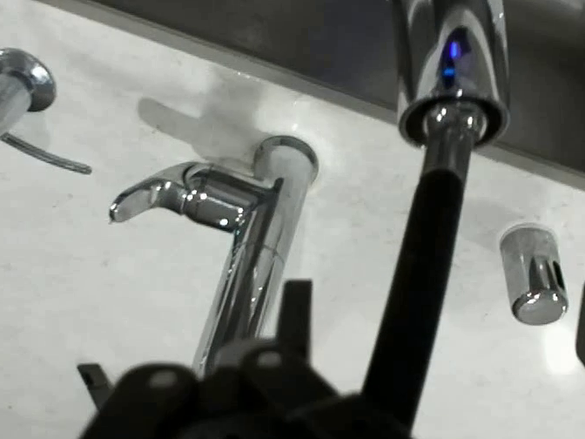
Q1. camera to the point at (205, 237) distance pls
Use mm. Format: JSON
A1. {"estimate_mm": 574}

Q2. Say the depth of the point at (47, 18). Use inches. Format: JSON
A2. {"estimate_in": 18}

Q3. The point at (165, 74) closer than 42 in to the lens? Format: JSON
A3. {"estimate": true}

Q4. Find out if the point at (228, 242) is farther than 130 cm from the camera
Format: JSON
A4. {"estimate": false}

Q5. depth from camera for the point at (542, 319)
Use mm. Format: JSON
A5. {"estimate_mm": 471}

